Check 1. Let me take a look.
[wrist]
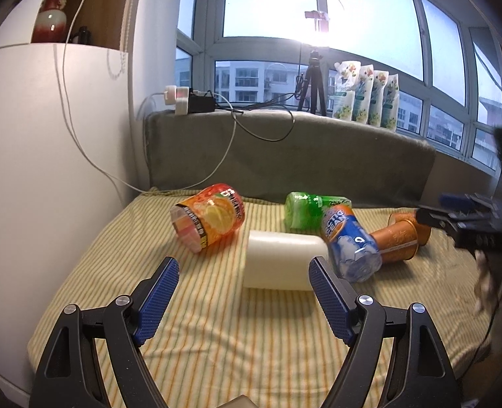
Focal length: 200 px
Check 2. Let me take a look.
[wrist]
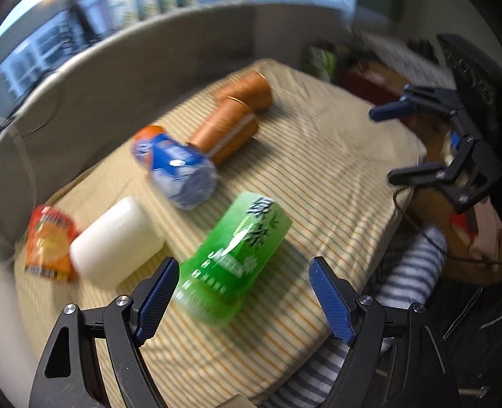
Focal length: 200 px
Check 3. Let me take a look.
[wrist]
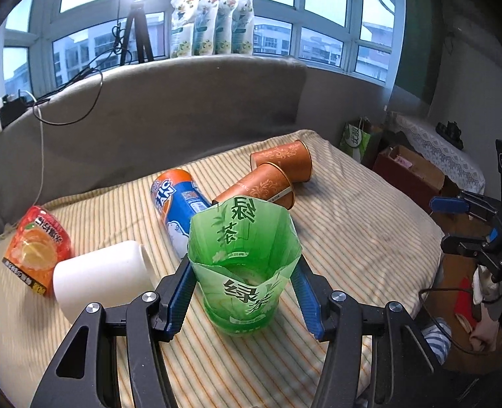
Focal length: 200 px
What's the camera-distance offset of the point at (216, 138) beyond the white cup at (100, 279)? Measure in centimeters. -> By about 31.1 cm.
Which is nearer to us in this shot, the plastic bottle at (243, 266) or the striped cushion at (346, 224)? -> The plastic bottle is nearer the lens.
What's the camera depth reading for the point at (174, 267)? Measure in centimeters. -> It's about 21.1 cm away.
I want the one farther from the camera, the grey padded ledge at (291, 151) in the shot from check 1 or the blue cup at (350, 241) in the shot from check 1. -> That would be the grey padded ledge.
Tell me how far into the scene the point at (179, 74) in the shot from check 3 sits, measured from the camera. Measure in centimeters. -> The point at (179, 74) in the shot from check 3 sits about 30.4 cm away.
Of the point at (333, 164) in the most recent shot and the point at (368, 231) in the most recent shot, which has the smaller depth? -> The point at (368, 231) in the most recent shot, by the look of it.
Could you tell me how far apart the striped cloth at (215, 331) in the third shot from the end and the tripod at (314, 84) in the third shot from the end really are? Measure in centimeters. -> Around 60.6 cm.
